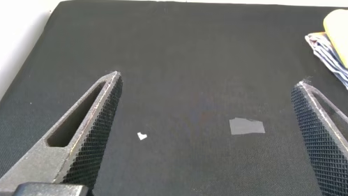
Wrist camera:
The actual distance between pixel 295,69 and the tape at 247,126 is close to 0.215 metres.
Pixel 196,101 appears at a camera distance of 0.432 metres.
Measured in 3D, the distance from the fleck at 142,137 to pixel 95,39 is 0.322 metres.
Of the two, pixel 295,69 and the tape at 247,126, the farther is pixel 295,69.
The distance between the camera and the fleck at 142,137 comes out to 0.378 metres.
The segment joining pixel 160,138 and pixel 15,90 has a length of 0.309 metres.
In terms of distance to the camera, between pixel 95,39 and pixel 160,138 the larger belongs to pixel 95,39.
